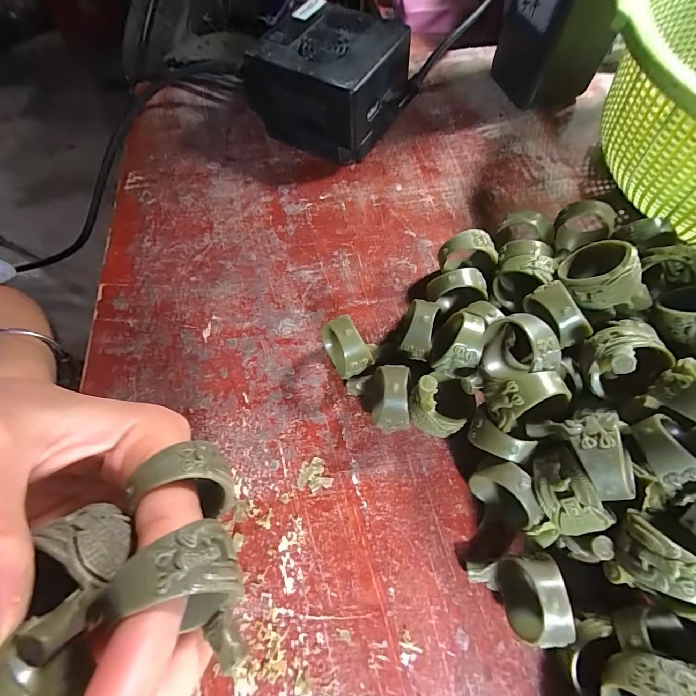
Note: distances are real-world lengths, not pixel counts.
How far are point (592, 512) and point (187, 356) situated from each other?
0.599 feet

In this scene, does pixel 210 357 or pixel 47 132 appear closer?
pixel 210 357

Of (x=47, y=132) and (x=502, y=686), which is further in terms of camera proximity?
(x=47, y=132)

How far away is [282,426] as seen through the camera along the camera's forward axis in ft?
0.559

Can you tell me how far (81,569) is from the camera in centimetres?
8.4

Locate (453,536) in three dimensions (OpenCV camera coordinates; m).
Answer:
(0.044, 0.078, 0.150)

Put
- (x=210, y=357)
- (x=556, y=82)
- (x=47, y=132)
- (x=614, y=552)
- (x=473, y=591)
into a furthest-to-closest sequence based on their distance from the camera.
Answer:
1. (x=47, y=132)
2. (x=556, y=82)
3. (x=210, y=357)
4. (x=473, y=591)
5. (x=614, y=552)

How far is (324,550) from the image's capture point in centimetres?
14.9

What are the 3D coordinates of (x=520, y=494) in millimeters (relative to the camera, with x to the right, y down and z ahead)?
(62, 52, 130)

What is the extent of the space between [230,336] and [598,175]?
24.7 cm

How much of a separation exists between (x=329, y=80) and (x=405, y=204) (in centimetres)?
7.8

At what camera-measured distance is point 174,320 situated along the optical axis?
0.196 metres

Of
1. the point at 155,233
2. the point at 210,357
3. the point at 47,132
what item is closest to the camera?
the point at 210,357

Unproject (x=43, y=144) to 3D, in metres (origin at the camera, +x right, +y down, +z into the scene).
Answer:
(-1.299, -0.868, 1.554)

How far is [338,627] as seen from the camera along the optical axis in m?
0.139

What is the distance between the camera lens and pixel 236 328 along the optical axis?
19.3 centimetres

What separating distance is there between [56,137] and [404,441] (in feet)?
6.823

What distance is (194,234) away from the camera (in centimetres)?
22.0

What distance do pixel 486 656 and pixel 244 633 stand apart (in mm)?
90

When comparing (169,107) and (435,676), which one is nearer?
(435,676)

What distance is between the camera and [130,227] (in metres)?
0.224

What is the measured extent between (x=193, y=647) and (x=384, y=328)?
0.470 feet

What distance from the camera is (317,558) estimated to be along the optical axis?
0.148m
